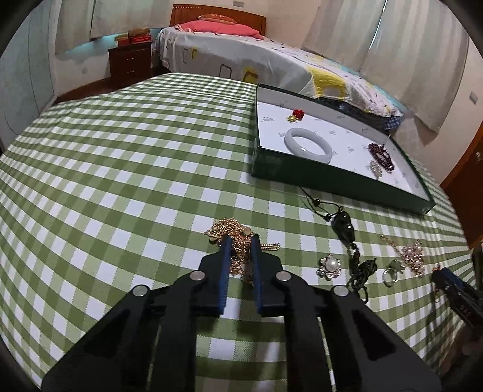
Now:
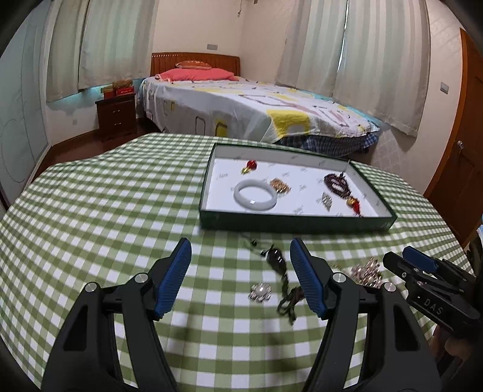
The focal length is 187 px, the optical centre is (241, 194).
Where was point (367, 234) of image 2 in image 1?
[410, 215]
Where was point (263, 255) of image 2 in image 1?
[327, 219]
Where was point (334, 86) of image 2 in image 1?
[363, 63]
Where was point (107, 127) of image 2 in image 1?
[118, 75]
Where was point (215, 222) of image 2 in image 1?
[275, 168]
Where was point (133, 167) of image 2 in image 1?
[154, 100]
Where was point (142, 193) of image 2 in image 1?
[167, 127]
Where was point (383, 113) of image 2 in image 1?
[409, 101]
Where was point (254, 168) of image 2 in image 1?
[300, 118]
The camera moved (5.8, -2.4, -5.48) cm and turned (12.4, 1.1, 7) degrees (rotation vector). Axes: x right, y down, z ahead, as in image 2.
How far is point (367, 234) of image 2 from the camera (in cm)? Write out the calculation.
Match in image 1: (410, 215)
Lens distortion: too large to triangulate
Estimated depth ≈ 25.6 cm
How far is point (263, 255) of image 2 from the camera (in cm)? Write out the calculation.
Match in image 1: (327, 219)
Lens distortion: too large to triangulate
Estimated depth ≈ 21.4 cm
